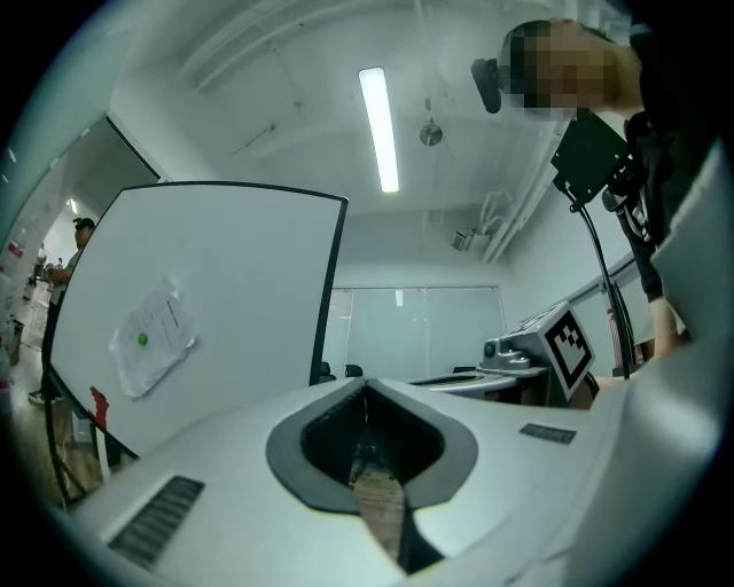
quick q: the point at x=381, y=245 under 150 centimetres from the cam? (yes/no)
no
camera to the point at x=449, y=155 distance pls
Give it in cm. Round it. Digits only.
179
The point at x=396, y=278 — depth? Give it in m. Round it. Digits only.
2.71
